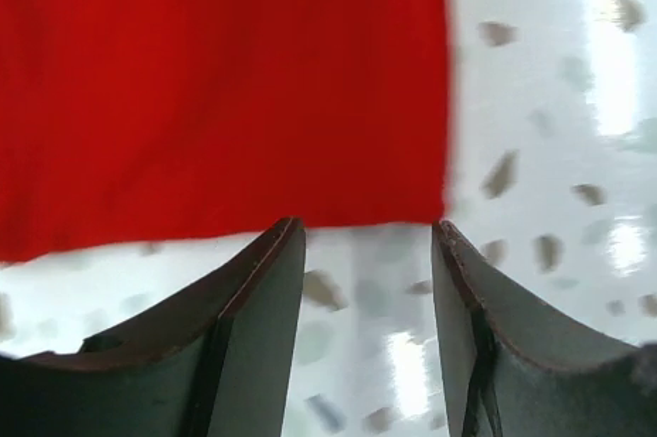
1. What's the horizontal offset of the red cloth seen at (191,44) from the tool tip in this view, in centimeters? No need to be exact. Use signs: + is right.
-7
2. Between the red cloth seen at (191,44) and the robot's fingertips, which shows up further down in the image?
the robot's fingertips
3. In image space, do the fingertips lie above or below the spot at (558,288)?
above
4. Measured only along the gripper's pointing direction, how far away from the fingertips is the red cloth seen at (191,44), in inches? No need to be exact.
3
